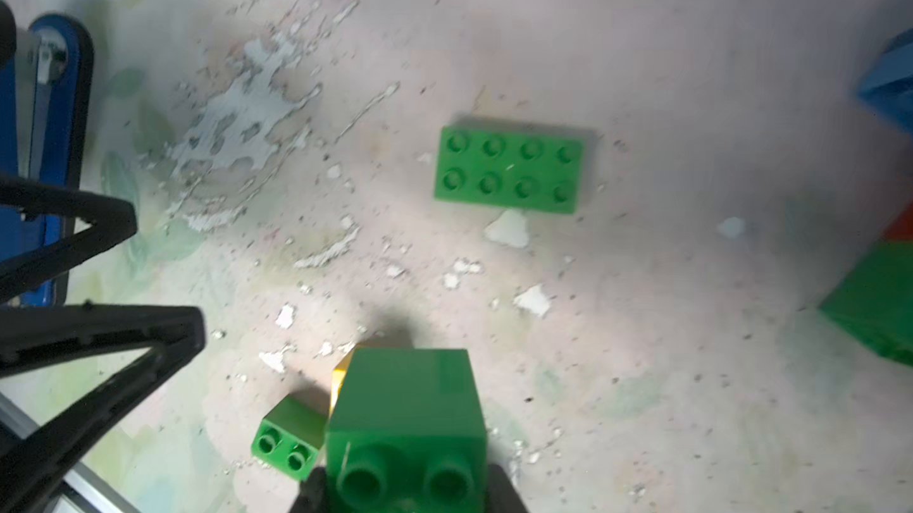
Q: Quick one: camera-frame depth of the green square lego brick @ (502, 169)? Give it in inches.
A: 7.7 inches
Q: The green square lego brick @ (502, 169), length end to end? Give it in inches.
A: 2.5 inches
